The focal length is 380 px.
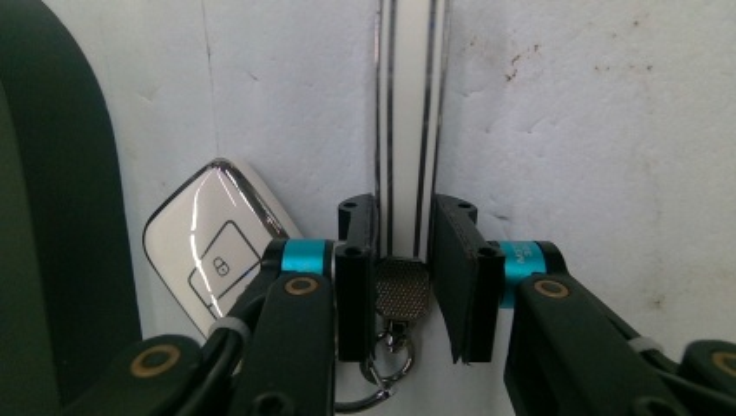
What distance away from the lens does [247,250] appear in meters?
0.103

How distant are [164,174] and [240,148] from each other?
0.094 ft

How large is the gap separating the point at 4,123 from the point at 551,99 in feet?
0.468

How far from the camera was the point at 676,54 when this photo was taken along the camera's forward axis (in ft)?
0.311

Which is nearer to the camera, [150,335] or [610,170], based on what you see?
[610,170]

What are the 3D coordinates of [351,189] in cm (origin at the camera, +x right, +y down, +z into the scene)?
(-0.5, -0.6, 11.3)

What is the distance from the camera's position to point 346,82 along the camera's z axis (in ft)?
0.360

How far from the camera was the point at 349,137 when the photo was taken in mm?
111

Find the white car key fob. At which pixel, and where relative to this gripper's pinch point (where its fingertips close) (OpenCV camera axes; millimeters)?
(209,250), offset (-54, 4, -9)

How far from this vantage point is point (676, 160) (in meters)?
0.097

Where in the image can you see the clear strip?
[407,122]

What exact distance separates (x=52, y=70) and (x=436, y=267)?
12.4 centimetres

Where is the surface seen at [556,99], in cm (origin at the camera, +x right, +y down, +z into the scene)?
(5.1, -2.9, 10.1)

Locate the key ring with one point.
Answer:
(381, 382)

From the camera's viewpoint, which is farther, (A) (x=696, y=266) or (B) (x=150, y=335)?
(B) (x=150, y=335)

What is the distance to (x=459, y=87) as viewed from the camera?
0.343 ft

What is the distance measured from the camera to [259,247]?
10.2 cm

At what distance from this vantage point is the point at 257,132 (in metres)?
0.116

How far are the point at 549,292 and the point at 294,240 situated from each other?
4.9 cm

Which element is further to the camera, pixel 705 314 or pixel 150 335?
pixel 150 335
